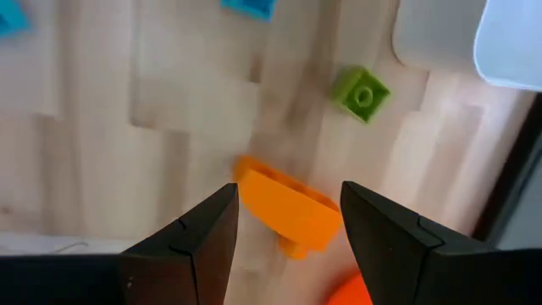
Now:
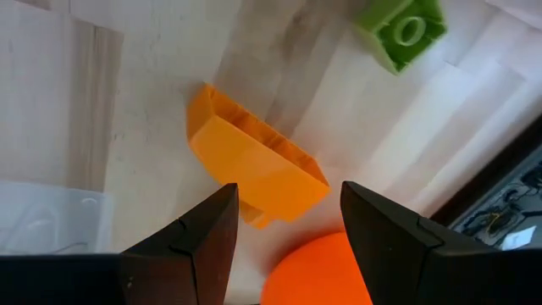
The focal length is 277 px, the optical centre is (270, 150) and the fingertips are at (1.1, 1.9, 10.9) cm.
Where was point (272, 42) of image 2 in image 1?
[279, 122]
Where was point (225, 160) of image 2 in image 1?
[263, 202]
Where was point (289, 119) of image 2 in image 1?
[303, 171]
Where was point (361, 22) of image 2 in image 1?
[332, 98]
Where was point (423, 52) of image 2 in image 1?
[378, 108]
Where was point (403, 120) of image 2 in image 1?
[392, 157]
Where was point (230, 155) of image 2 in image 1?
[266, 197]
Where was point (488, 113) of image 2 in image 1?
[465, 139]
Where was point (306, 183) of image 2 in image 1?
[325, 214]
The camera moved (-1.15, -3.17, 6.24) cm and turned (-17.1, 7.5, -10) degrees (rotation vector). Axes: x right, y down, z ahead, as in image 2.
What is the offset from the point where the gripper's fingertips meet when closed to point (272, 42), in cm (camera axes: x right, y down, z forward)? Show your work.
Match in image 1: (279, 122)
Lens distortion: small
Corrected for the turn = (279, 122) rotated by (17.1, -7.5, 10) degrees = (255, 32)
Disparity in x = 255 - 272 = -17 px
Pixels from centre = 255 - 270 = -15 px
Depth = (focal length * move right - pixels from centre * move ahead) / disparity = (277 * (-1.15) - (-15) * 6.24) / (-17) = (-318.55 - (-93.6)) / (-17) = -224.95 / (-17) = 13.2 cm
Right of the camera = (x - centre x) * depth / focal length = (272 - 270) * 13.2 / 277 = 0.1 cm
Down from the camera = (y - centre y) * depth / focal length = (42 - 150) * 13.2 / 277 = -5.1 cm
From the fingertips = (right, down, depth) - fingertips = (0.1, -5.1, 13.2) - (1.1, 1.9, 10.9) = (-1.0, -7.0, 2.3) cm
Would the fingertips close on that exact spot? no
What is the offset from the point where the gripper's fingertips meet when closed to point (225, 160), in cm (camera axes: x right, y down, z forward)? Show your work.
Match in image 1: (263, 202)
Lens distortion: small
Corrected for the turn = (263, 202) rotated by (17.1, -7.5, 10) degrees = (225, 114)
Disparity in y = 114 - 160 = -46 px
Pixels from centre = 114 - 150 = -36 px
Depth = (focal length * move down - pixels from centre * move ahead) / disparity = (277 * (-3.17) - (-36) * 6.24) / (-46) = (-878.09 - (-224.64)) / (-46) = -653.45 / (-46) = 14.2 cm
Right of the camera = (x - centre x) * depth / focal length = (225 - 270) * 14.2 / 277 = -2.3 cm
Down from the camera = (y - centre y) * depth / focal length = (160 - 150) * 14.2 / 277 = 0.5 cm
From the fingertips = (right, down, depth) - fingertips = (-2.3, 0.5, 14.2) - (1.1, 1.9, 10.9) = (-3.4, -1.4, 3.3) cm
Would the fingertips close on that exact spot? no
